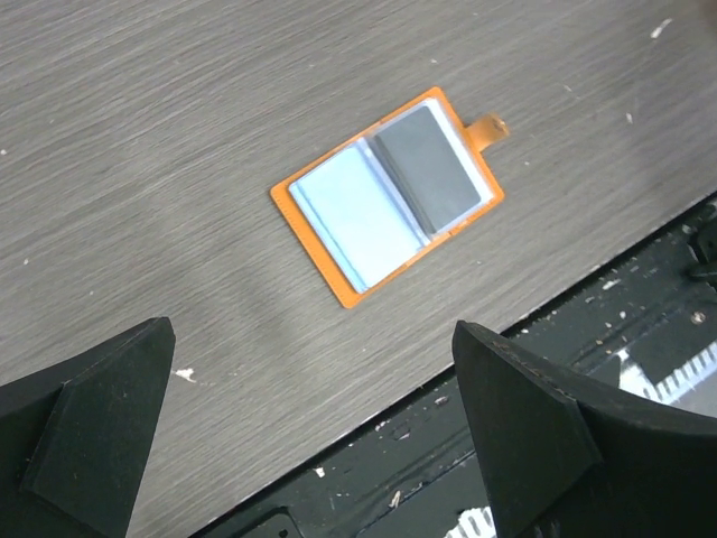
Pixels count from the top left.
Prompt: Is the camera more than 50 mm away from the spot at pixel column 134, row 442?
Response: yes

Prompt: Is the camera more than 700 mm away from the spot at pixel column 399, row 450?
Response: no

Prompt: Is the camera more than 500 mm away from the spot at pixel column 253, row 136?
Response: no

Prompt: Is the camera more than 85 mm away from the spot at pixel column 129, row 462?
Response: yes

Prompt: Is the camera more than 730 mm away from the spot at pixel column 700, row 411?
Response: no

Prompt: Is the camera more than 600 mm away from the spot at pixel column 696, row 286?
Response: no

